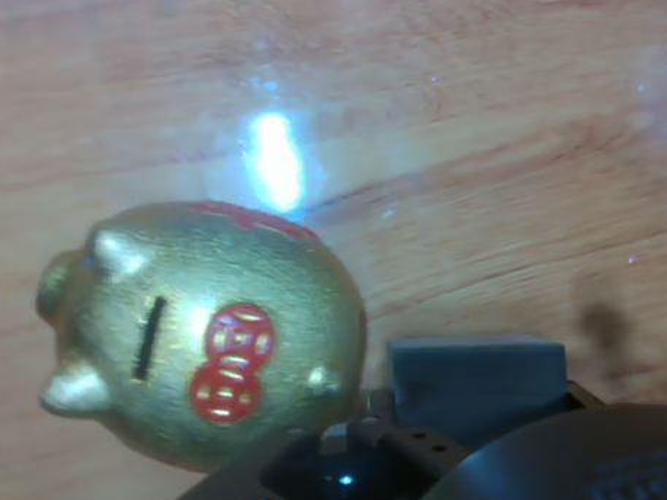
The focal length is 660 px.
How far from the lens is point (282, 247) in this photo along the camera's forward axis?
0.999 ft

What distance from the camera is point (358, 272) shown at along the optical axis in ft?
1.321

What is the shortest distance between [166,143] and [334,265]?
0.145 metres

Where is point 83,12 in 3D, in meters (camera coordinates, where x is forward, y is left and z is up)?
(0.399, 0.148, 0.141)

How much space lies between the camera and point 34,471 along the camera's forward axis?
1.312ft

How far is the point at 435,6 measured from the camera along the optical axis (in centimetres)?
40.2

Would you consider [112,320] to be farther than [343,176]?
No

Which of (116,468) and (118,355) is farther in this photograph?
(116,468)

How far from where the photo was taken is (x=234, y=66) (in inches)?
15.76

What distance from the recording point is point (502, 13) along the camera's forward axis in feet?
1.321

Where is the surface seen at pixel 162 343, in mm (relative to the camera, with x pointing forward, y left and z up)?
(280, 72, -39)

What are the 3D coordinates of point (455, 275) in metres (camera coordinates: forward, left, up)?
(0.403, -0.076, -0.016)

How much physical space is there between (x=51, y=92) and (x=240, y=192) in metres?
0.125

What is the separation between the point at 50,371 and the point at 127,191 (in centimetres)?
11.6

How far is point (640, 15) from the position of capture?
0.404 metres

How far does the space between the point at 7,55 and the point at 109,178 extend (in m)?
0.093

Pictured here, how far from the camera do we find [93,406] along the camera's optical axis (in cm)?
29.0

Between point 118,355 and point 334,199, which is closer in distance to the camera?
point 118,355

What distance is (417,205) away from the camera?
0.403 meters

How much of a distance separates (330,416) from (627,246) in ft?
0.732

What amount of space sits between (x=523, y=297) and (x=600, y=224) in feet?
0.218
